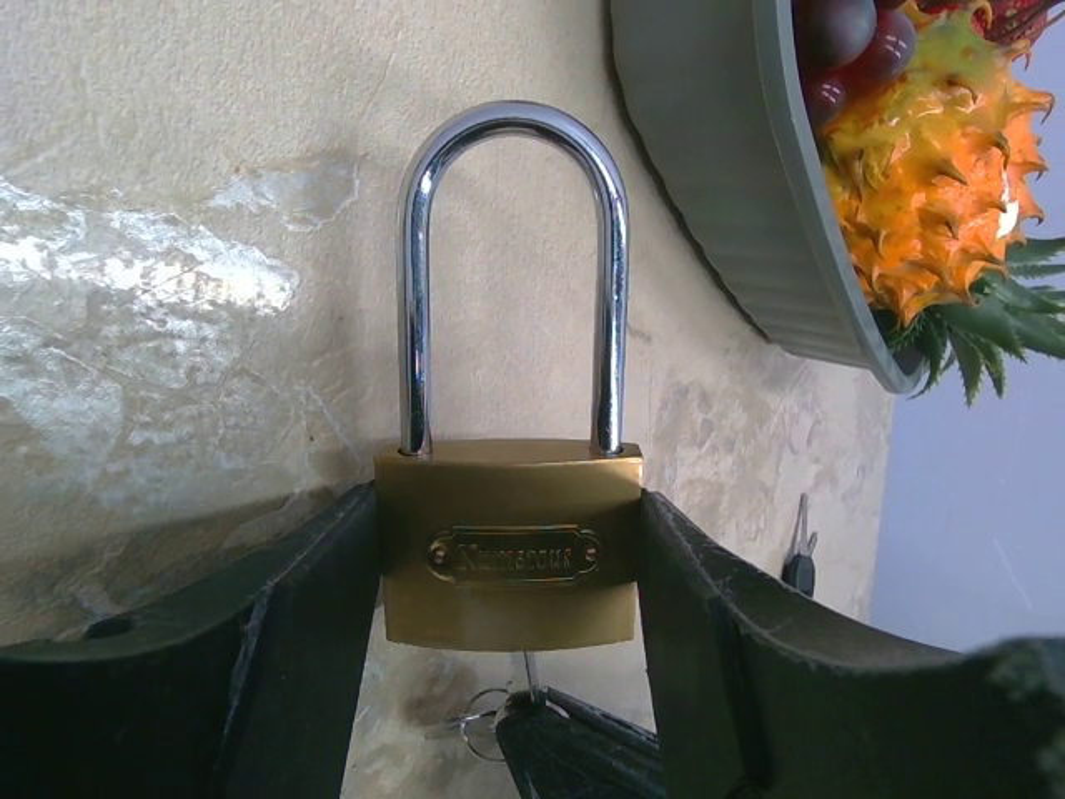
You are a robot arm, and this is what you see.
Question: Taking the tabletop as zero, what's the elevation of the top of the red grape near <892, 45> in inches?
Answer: 3.0 inches

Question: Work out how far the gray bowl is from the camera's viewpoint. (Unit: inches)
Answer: 6.9 inches

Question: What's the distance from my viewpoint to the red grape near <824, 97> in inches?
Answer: 7.7 inches

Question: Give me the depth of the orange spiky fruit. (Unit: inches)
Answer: 8.0 inches

